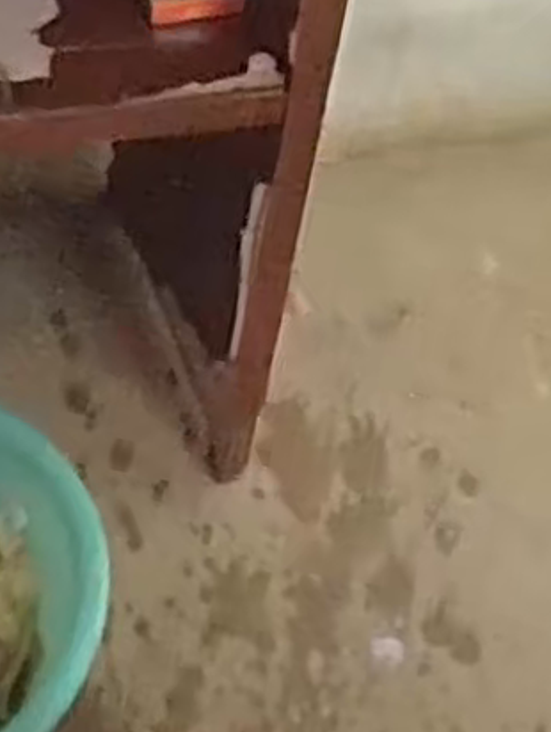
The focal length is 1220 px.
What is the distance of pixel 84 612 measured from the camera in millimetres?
822

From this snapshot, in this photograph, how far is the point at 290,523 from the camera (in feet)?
3.383

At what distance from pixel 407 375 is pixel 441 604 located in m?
0.245

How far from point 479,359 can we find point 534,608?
0.914 ft

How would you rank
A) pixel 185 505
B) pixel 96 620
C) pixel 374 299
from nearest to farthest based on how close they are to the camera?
pixel 96 620 → pixel 185 505 → pixel 374 299

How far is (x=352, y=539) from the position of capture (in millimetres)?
1027

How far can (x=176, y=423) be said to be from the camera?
1079 millimetres

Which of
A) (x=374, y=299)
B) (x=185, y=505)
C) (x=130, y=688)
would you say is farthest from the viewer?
(x=374, y=299)

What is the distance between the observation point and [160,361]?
111.9cm

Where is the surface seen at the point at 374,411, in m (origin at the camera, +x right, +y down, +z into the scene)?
(0.088, 0.041, 1.123)

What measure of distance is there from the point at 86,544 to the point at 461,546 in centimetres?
33.0

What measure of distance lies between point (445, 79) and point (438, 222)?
15.2cm

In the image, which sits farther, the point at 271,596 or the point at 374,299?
the point at 374,299

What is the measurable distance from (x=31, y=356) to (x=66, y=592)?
0.315 metres

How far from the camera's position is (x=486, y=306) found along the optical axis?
4.110ft

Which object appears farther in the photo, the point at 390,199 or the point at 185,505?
the point at 390,199

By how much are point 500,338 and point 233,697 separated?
480 mm

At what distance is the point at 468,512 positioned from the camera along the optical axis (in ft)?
3.471

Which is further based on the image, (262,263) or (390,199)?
(390,199)

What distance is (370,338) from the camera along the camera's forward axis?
118.2 cm

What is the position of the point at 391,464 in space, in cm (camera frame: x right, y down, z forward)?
(10.1, 8.6, 108.7)

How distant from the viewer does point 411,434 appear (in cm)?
111.0

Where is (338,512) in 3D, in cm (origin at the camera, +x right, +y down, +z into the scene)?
(5.2, 12.4, 104.4)
